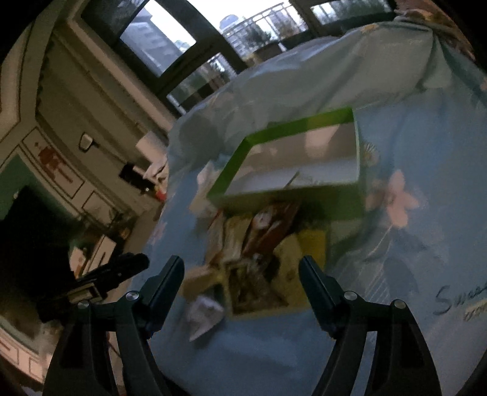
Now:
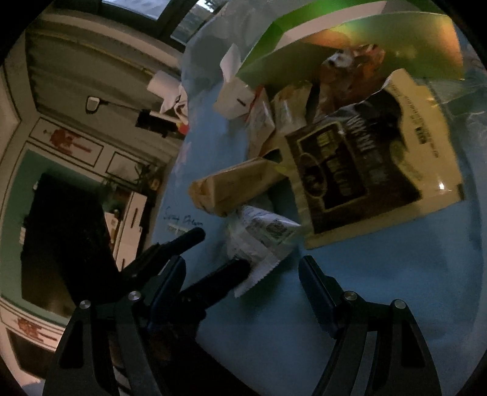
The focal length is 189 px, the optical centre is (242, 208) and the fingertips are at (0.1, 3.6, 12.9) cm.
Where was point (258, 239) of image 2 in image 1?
[203, 313]
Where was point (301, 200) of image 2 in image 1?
[228, 296]
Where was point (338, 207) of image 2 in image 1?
[244, 304]
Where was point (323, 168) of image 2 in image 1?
[238, 284]
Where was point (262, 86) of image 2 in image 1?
[222, 209]
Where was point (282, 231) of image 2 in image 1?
[215, 311]
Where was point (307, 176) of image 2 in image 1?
[231, 286]
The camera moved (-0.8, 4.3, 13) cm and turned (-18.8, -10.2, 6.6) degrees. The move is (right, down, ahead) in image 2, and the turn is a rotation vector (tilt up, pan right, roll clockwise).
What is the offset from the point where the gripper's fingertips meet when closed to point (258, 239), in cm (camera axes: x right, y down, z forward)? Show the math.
In image 1: (203, 313)
Lens distortion: too large to triangulate
Estimated depth ≈ 12.8 cm
Right of the camera = (x - centre x) · depth / focal length = (258 - 242) · 12.8 / 189 = 1.1 cm
Down from the camera = (y - centre y) · depth / focal length = (239 - 208) · 12.8 / 189 = 2.1 cm
From the fingertips = (right, down, depth) - fingertips = (1.1, 2.1, 12.8) - (0.1, 3.6, 12.9) = (1.0, -1.5, -0.1) cm
Would closing now pinch that exact spot? maybe
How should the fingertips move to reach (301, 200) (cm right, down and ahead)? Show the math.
In image 1: (228, 296)
Lens distortion: too large to triangulate
Estimated depth ≈ 13.2 cm
Right of the camera ≈ 4.3 cm
Down from the camera ≈ -0.5 cm
From the fingertips = (right, down, depth) - fingertips = (4.3, -0.5, 13.2) - (0.1, 3.6, 12.9) = (4.2, -4.1, 0.3) cm
Would closing now pinch that exact spot? no
